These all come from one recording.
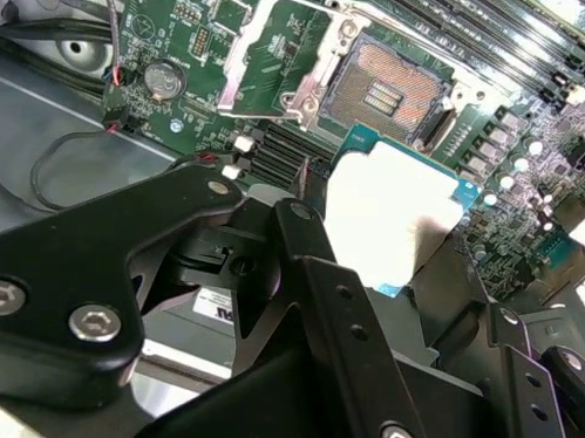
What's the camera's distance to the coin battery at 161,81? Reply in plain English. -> The coin battery at 161,81 sits about 25.8 centimeters away.
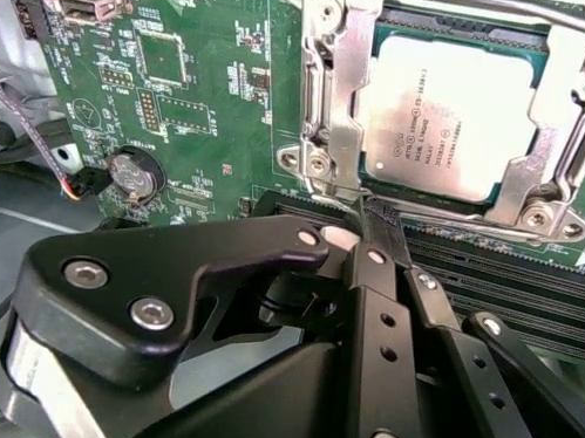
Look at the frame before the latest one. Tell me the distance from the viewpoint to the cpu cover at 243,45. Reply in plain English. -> Maybe 19.9 centimeters.
